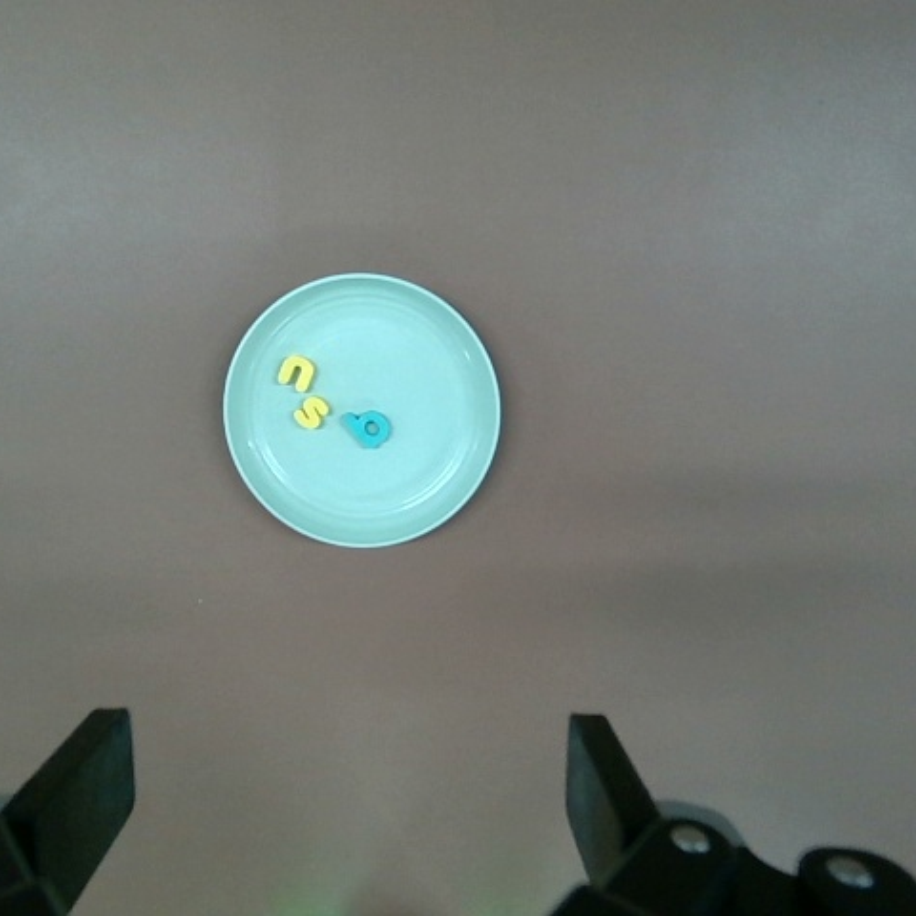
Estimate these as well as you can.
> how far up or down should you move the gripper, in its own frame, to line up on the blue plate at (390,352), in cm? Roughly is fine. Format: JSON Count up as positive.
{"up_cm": 9}
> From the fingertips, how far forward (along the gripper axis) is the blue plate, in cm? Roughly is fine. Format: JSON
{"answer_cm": 39}
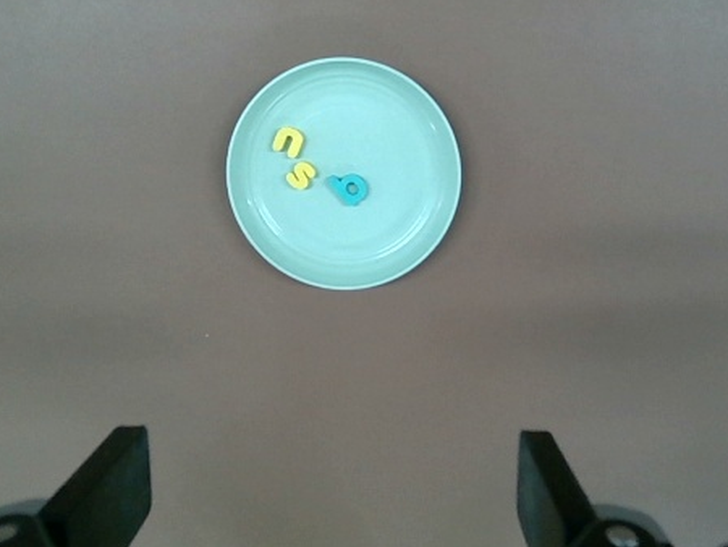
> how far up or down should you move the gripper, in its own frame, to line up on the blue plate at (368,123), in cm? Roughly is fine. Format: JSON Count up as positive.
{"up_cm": 9}
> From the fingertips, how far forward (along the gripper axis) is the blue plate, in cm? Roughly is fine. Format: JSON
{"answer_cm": 39}
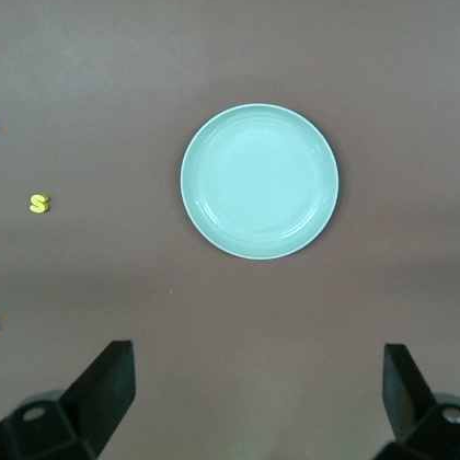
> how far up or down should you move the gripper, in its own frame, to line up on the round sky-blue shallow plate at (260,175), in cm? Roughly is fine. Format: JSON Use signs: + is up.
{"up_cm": 4}
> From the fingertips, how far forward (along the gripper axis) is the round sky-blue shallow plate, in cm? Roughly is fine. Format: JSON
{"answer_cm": 39}
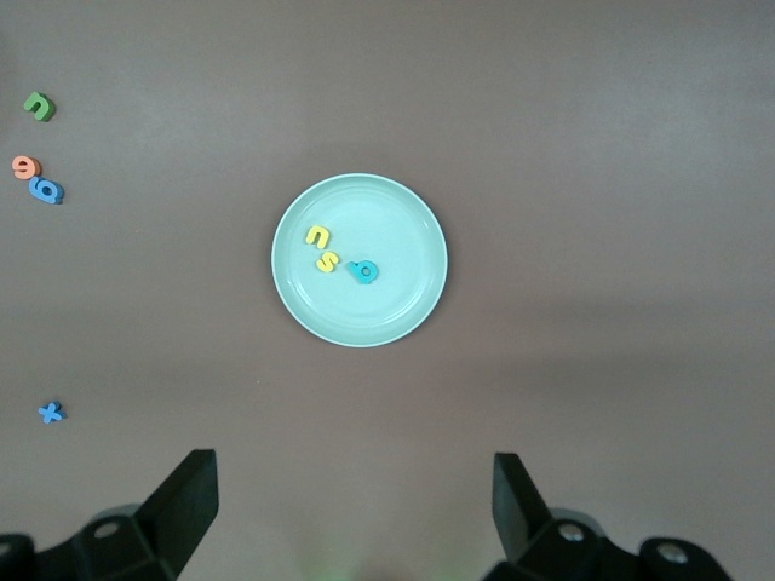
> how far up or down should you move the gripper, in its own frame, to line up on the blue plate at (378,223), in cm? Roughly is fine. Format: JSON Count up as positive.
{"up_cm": 9}
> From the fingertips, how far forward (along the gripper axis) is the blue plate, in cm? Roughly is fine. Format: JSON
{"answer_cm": 39}
